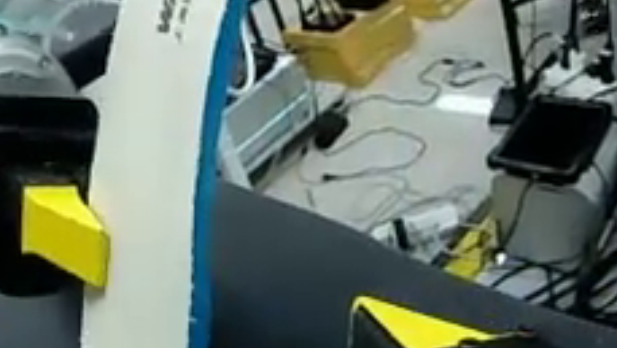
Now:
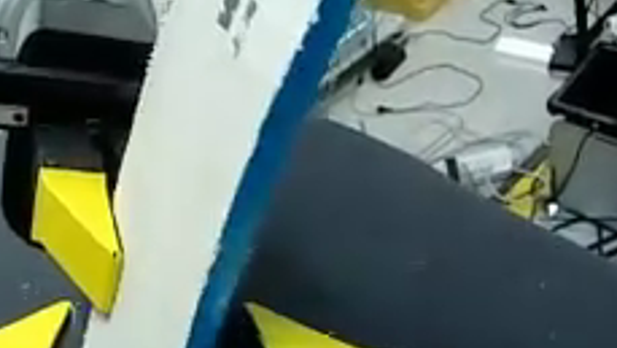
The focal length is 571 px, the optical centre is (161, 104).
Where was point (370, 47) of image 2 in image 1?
[312, 117]
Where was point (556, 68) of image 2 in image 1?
[496, 122]
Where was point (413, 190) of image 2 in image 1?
[353, 258]
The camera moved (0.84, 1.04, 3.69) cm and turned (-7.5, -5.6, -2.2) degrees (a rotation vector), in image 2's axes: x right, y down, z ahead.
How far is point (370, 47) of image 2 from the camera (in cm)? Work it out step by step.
In image 1: (312, 117)
Lens distortion: too large to triangulate
Depth ≈ 189.9 cm
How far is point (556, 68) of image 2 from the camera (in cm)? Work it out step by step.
In image 1: (496, 122)
Lens distortion: too large to triangulate
Depth ≈ 144.7 cm
